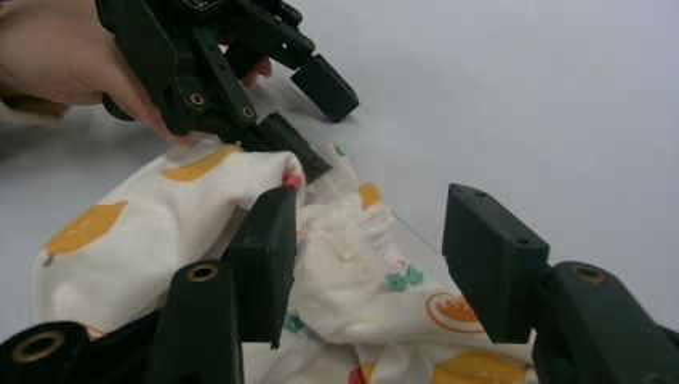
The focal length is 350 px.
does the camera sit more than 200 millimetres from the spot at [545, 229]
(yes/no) no
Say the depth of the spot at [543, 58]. approx. 23.6 centimetres
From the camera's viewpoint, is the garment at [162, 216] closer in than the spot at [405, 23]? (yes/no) yes
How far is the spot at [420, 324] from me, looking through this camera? approx. 12.4 centimetres
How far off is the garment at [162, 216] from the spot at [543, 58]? approx. 25.3 centimetres
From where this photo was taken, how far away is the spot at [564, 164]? approx. 18.9 centimetres
